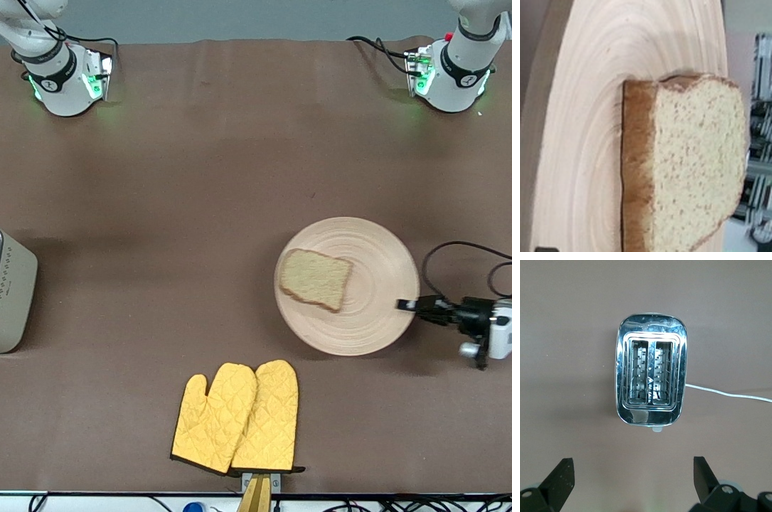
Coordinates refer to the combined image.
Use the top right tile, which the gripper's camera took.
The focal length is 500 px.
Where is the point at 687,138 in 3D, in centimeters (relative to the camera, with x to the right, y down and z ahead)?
(2.2, 0.6, 28.3)

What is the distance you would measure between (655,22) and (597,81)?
6.3 centimetres

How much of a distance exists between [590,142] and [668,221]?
76 mm

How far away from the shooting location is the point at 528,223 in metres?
0.130

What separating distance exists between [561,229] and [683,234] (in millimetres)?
108

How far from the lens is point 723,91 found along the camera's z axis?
320 mm

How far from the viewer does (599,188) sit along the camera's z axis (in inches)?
9.35

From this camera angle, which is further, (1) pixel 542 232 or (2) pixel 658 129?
(2) pixel 658 129

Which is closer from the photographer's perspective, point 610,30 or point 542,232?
point 542,232

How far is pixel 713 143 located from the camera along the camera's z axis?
0.318m

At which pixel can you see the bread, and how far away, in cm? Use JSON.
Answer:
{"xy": [691, 180], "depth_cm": 29.6}

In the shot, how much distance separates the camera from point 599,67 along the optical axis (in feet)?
0.721

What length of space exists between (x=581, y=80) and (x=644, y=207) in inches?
3.30

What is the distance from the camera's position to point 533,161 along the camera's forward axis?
132 mm

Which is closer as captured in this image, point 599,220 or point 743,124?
point 599,220

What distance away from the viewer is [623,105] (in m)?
0.251

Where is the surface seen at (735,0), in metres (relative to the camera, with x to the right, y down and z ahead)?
(0.154, -0.223, 0.917)

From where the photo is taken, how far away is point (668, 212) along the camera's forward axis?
27.3cm
